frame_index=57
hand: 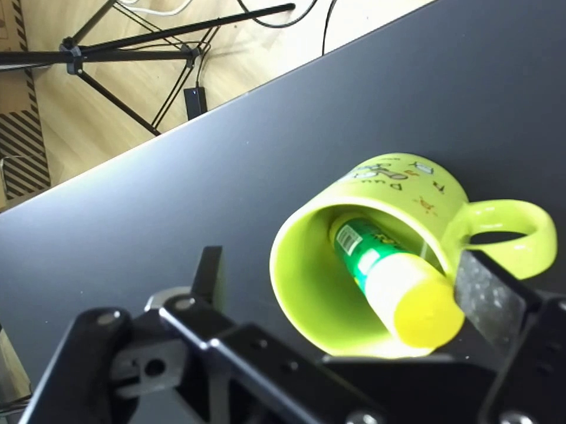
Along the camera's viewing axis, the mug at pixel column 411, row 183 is 20.6 cm out.
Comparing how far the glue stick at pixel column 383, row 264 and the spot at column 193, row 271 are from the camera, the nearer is the glue stick at pixel column 383, row 264.
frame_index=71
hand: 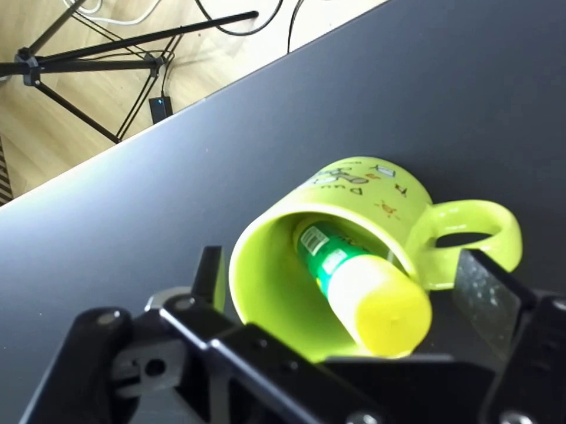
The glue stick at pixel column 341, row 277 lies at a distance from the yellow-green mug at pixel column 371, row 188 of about 4.4 cm.
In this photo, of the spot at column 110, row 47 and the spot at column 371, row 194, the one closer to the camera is the spot at column 371, row 194.
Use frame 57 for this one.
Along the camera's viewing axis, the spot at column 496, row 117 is 23.7 cm out.
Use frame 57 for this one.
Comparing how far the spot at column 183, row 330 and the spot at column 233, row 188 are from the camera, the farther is the spot at column 233, row 188.
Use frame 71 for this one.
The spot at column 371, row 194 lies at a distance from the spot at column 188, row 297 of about 10.0 cm.
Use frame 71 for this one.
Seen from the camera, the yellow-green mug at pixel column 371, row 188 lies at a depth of 19.4 cm.
